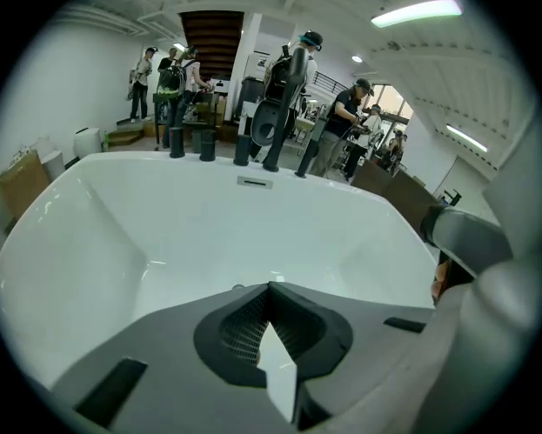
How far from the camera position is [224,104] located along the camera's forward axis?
1940 millimetres

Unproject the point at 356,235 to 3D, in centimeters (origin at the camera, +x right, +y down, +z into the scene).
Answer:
(44.2, 9.6, 60.6)

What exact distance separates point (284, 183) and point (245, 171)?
122mm

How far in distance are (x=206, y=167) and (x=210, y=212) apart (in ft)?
0.520

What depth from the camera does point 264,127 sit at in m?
1.155

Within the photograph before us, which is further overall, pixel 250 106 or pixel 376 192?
pixel 250 106

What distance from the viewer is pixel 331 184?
1.446ft

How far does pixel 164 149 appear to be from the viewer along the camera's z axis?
159.0cm

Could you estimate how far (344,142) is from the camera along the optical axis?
140.1 cm

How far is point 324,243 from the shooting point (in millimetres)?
601

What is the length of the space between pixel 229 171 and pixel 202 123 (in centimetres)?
218.7

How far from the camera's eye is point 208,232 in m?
0.468

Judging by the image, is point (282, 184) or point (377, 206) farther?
point (377, 206)

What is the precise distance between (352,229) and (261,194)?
482 mm

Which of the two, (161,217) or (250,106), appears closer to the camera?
(161,217)

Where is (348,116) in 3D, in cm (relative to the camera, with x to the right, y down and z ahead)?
(85.2, -110.6, 109.2)

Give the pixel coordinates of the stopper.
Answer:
[238,287]

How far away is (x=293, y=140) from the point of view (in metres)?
2.671
